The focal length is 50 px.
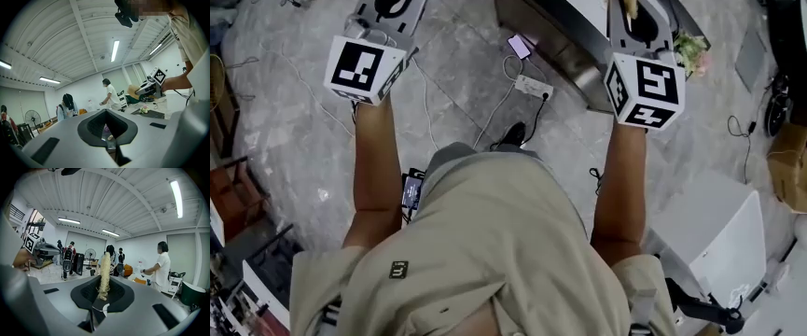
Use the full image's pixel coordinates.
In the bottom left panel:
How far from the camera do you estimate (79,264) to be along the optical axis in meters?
2.299

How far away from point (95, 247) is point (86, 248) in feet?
2.828

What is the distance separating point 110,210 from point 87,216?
1152 millimetres

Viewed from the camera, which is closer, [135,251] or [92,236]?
[135,251]

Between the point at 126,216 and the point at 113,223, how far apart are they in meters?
0.804

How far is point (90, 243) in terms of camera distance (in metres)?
4.290

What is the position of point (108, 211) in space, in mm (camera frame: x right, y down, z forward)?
(147, -1590, 1642)

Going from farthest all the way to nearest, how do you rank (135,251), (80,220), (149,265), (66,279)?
1. (135,251)
2. (80,220)
3. (149,265)
4. (66,279)

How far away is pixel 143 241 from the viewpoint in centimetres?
251.9

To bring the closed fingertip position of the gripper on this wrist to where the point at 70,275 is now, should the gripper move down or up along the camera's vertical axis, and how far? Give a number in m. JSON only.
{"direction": "down", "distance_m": 1.072}

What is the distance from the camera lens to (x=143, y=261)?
223.3cm

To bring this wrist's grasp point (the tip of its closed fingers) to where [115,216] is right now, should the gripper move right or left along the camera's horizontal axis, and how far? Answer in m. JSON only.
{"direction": "right", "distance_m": 0.435}

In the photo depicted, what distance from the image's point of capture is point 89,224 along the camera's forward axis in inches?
115.39

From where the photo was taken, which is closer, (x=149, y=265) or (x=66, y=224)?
(x=149, y=265)

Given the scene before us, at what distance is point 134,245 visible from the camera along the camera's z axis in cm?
306.2

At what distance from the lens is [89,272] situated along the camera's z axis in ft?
9.270

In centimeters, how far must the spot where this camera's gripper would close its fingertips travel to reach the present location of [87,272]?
302.8

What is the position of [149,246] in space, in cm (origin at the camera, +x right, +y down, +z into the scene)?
(237.6, -30.3, 213.6)

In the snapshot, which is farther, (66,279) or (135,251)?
(135,251)

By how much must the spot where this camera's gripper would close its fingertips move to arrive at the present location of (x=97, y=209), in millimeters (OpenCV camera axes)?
(-295, -1714, 1450)

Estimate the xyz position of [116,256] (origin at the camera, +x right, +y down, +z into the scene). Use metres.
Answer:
(0.331, 0.140, 1.383)

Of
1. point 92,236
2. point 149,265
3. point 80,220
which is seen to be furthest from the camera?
point 92,236

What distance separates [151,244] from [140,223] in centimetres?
125.9

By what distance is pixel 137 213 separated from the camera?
4.481ft

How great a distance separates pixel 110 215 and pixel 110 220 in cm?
30.5

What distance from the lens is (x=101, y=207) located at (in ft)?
4.862

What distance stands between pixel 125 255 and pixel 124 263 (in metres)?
0.566
